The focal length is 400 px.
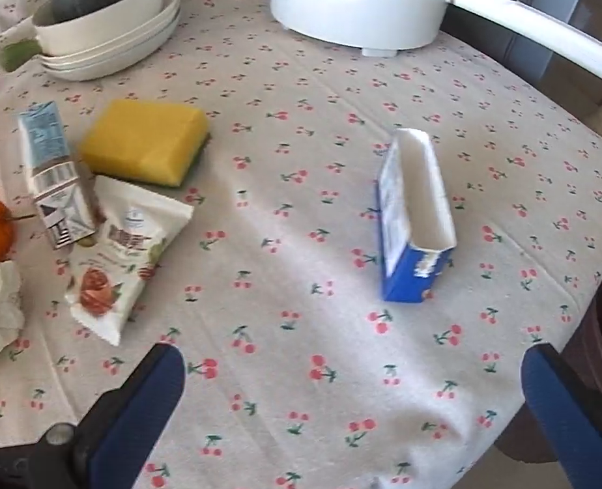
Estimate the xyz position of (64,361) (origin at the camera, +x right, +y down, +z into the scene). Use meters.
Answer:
(-0.145, 0.070, 0.205)

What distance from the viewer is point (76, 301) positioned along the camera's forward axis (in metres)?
0.22

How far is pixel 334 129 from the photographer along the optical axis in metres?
0.32

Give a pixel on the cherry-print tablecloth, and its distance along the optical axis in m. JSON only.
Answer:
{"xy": [303, 411], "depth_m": 0.202}

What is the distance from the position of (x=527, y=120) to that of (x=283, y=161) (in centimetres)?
27.0

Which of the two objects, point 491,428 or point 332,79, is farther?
point 332,79

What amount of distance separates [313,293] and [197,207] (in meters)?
0.10

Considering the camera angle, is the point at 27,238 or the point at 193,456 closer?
the point at 193,456

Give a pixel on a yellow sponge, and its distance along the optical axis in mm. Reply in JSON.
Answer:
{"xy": [144, 142], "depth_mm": 265}

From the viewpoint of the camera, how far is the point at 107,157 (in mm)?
261

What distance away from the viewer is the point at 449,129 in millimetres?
336

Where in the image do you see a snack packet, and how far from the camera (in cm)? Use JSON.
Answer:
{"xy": [121, 254], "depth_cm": 24.9}

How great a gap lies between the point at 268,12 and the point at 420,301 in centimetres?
42.5

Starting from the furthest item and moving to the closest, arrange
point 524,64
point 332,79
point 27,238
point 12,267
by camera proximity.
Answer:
point 524,64 → point 332,79 → point 27,238 → point 12,267

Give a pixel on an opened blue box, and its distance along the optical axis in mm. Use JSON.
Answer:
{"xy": [414, 215], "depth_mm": 200}

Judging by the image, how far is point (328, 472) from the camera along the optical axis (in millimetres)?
180

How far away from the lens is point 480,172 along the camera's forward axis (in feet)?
0.99

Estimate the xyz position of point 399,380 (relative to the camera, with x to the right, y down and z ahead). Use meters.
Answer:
(0.053, 0.075, 0.207)

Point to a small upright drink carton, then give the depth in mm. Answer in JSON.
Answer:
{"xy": [53, 177], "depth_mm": 213}

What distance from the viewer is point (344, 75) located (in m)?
0.38

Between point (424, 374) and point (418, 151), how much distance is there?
0.13 m

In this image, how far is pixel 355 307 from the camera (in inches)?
9.08
